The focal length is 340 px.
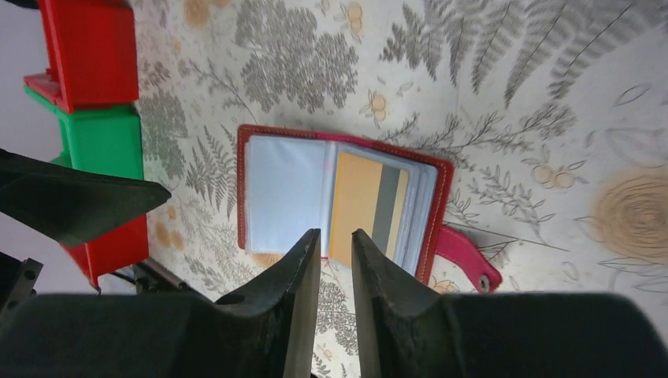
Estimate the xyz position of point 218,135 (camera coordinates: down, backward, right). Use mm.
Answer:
(-57, -337, -118)

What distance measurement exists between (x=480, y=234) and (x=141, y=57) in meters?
0.41

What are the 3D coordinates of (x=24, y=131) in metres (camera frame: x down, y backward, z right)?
(-0.099, -0.546, -0.506)

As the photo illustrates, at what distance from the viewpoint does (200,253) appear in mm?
419

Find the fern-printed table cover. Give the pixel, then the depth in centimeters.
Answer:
[551, 94], 16.6 centimeters

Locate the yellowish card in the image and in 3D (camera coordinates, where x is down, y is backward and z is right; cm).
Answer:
(355,206), at (1.0, -23.7, 1.3)

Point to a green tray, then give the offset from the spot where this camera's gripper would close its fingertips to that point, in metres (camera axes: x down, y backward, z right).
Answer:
(102, 138), offset (-0.083, -0.252, -0.278)

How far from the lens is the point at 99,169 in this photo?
1.351ft

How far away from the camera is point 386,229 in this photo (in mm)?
227

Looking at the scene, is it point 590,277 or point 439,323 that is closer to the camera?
point 439,323

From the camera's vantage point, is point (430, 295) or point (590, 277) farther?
point (590, 277)

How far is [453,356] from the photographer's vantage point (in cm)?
3.2

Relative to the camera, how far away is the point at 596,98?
15.7 cm

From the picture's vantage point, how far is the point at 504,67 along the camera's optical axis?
0.577 ft

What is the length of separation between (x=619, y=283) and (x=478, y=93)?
12.0cm

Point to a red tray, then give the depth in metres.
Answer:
(86, 47), 0.355 metres

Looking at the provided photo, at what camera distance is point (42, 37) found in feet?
1.74

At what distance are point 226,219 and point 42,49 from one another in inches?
18.28

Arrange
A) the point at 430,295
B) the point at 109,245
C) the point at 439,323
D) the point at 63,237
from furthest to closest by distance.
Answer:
the point at 109,245, the point at 63,237, the point at 430,295, the point at 439,323

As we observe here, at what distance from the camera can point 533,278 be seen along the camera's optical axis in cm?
19.3

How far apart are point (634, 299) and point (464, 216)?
0.294 feet

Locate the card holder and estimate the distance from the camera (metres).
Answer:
(283, 196), 0.251 metres
